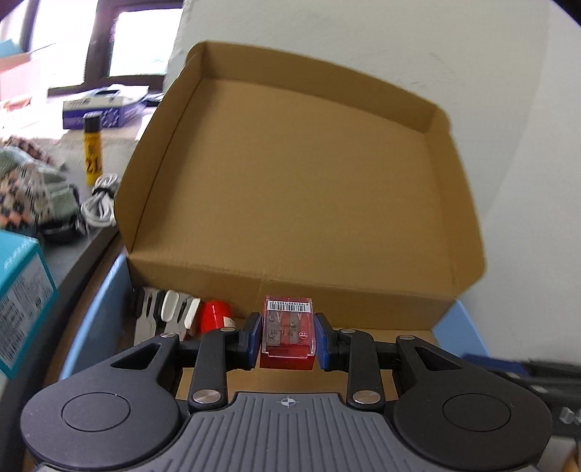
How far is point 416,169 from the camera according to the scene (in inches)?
11.87

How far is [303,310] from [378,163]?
8.30 inches

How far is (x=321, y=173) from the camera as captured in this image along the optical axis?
0.861 ft

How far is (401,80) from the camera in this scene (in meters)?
0.29

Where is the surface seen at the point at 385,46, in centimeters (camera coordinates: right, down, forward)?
(12.8, -27.4, 26.6)

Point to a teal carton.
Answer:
(21,289)

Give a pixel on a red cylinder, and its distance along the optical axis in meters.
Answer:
(214, 314), 0.201 meters

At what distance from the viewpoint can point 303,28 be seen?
0.26 metres

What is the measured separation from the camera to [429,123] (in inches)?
12.70

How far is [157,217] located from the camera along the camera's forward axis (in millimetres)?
208

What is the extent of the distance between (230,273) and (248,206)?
62 mm

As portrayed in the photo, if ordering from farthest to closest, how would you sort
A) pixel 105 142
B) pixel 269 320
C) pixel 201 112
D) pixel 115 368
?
pixel 105 142 > pixel 201 112 > pixel 269 320 > pixel 115 368

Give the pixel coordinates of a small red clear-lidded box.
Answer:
[288,332]

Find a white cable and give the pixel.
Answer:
(100,203)

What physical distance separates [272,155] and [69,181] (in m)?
0.31

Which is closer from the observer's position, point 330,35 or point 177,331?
point 177,331

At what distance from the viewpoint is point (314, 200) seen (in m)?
0.25

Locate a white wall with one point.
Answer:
[508,109]

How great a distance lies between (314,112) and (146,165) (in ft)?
0.66

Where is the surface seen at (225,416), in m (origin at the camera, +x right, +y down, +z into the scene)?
(-0.014, 0.036, 0.051)

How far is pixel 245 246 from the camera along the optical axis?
219 millimetres

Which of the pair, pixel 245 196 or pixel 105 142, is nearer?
pixel 245 196

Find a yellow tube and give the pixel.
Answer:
[92,149]
